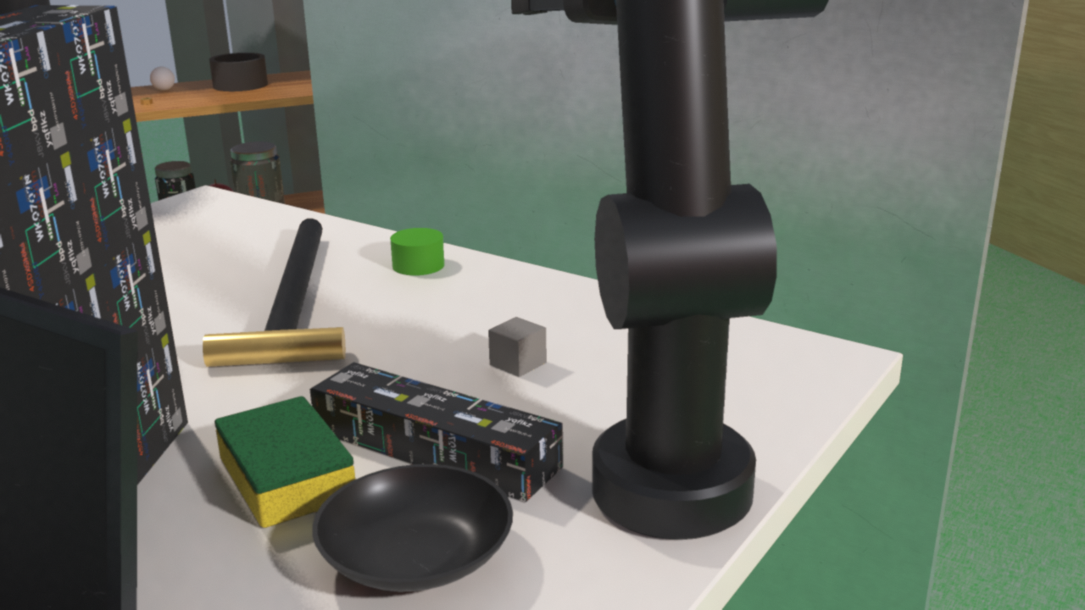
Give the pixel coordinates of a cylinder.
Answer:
[417,251]

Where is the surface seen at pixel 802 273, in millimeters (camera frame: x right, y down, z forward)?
(273, -33, 1128)

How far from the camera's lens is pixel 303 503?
2.213ft

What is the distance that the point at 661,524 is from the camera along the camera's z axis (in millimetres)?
644

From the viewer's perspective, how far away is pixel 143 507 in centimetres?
69.1

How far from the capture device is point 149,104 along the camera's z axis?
1729 mm

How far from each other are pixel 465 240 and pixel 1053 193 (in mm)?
2645

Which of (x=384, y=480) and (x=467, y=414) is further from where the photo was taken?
(x=467, y=414)

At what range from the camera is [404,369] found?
86.2 cm

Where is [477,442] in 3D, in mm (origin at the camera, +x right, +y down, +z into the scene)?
(-42, 89, 692)

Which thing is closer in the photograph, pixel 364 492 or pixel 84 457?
pixel 84 457

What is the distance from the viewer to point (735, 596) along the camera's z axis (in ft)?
4.379

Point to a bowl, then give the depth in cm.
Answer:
(413, 526), 66.1 cm

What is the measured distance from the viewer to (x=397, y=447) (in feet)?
2.408

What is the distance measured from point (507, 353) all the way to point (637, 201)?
27.6cm

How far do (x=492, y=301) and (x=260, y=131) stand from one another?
4.401ft

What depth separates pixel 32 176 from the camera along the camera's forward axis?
1.914 ft

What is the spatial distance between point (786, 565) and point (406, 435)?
703 millimetres

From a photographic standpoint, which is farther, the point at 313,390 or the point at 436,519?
the point at 313,390
